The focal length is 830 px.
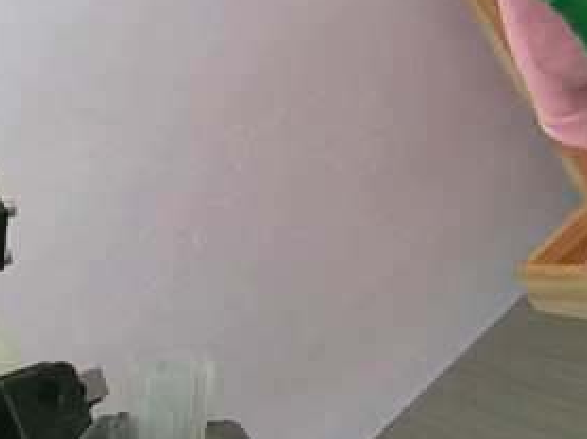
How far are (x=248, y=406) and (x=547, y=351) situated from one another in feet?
0.942

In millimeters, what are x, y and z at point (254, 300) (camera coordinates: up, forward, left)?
(-82, 833, 40)

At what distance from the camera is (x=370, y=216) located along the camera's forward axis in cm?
88.1

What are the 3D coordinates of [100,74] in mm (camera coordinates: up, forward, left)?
(133, 776, 180)

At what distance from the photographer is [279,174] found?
2.767 feet

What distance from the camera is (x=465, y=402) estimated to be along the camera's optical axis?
783 millimetres

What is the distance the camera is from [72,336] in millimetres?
764

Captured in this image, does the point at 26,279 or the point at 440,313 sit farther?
the point at 440,313

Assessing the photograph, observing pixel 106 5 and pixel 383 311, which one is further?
pixel 383 311

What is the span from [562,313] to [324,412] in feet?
0.818

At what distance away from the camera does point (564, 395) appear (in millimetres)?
708

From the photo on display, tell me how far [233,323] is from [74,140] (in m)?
0.235

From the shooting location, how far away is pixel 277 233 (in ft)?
2.765

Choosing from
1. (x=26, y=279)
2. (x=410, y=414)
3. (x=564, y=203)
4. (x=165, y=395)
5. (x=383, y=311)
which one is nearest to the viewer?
(x=165, y=395)

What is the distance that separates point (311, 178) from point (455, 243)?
17.8 cm

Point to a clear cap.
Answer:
(172,423)

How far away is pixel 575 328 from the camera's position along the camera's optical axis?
2.566 ft

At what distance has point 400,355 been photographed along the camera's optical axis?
35.13 inches
